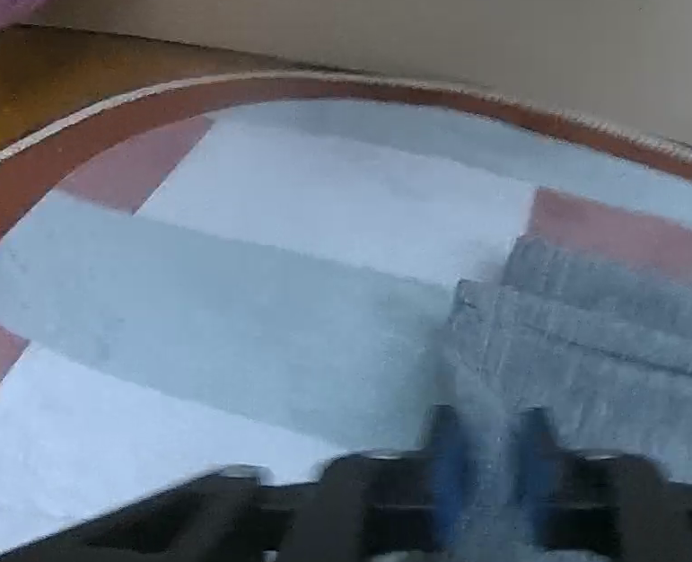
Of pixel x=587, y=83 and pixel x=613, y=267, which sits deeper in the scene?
Pixel x=587, y=83.

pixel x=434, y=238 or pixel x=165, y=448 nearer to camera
Pixel x=165, y=448.

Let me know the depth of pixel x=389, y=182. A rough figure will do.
240 millimetres.

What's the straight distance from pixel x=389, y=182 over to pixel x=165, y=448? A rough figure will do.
124 millimetres.

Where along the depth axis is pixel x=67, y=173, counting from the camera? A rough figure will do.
242 millimetres.

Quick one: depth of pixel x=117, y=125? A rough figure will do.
267 millimetres.

